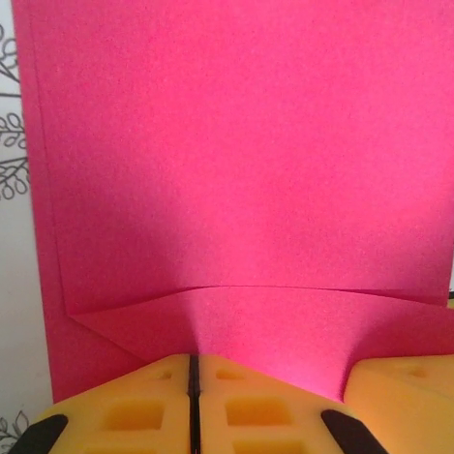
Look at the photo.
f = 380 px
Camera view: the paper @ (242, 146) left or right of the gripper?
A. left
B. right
B. right
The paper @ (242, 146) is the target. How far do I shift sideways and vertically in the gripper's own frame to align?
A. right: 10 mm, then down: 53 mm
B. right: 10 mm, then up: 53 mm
B. right: 10 mm, then up: 53 mm
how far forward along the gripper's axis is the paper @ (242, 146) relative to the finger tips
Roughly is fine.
13 mm.
